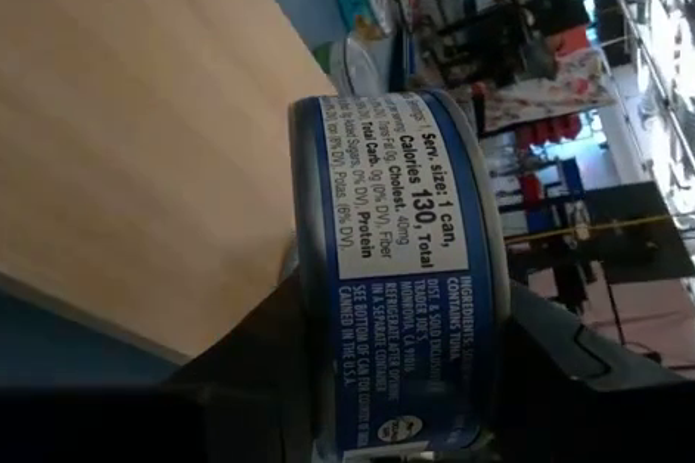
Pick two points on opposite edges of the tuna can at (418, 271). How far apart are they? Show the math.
Actual size: about 3.4 cm
Edges: (303, 280), (505, 265)
Size in the image = sqrt((505 - 303)^2 + (280 - 265)^2) = 203 px
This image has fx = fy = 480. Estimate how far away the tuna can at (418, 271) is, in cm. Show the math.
Depth = focal length * actual size / size in the image = 480 * 3.4 / 203 = 8.0 cm
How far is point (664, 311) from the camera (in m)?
3.61
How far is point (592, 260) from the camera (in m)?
2.60
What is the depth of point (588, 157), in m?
4.93
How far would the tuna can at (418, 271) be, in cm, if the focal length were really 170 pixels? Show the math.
Depth = focal length * actual size / size in the image = 170 * 3.4 / 203 = 2.8 cm
